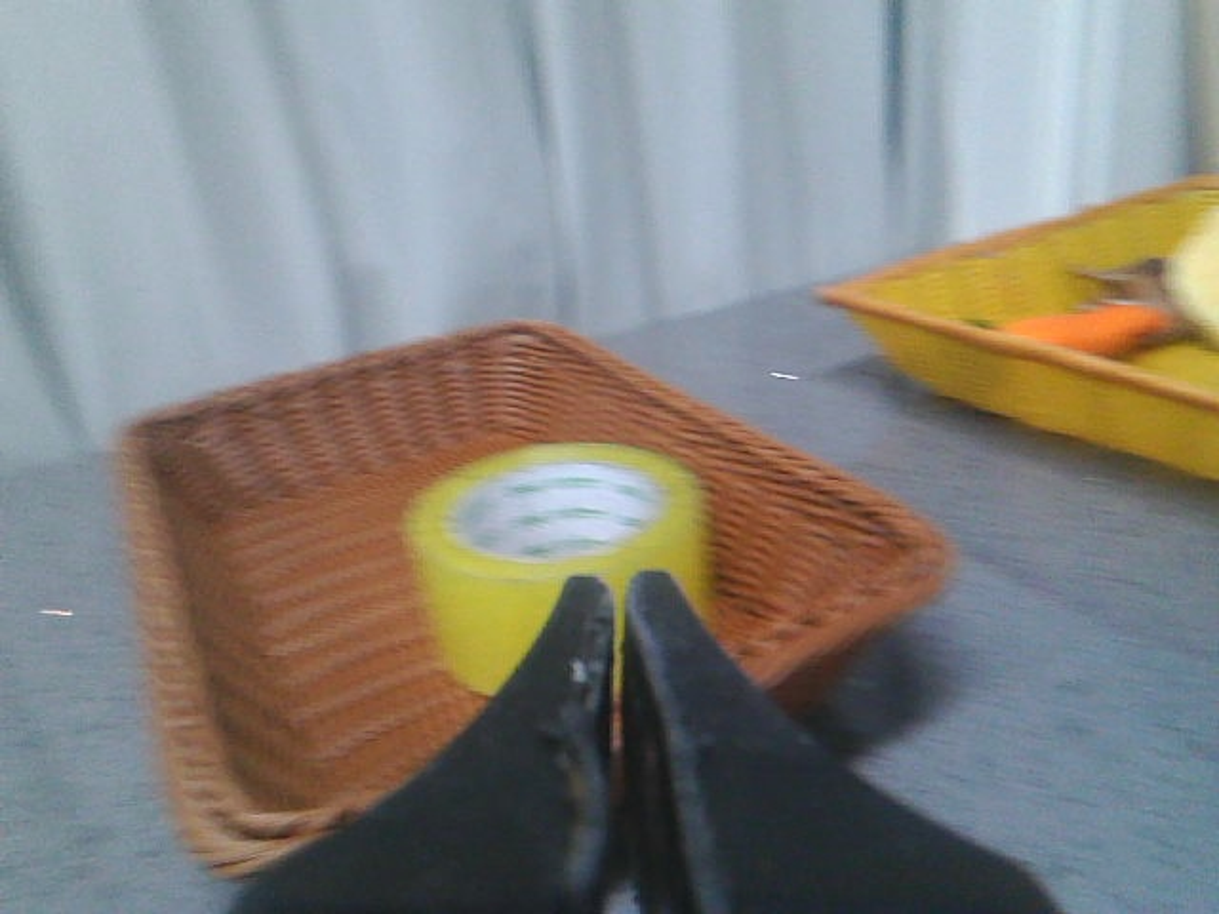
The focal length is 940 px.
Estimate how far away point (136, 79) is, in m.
0.54
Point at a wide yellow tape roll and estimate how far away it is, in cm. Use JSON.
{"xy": [526, 518], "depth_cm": 37.8}
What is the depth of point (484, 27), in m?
0.61
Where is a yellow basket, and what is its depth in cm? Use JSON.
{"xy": [1149, 404], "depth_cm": 42.4}
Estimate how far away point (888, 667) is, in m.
0.35
